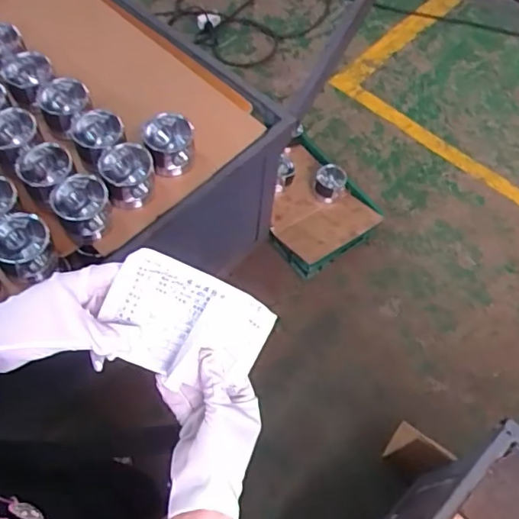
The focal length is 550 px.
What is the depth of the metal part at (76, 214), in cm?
94.9
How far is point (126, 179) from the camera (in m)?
0.945
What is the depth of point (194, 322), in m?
0.482
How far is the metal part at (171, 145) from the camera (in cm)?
102.9
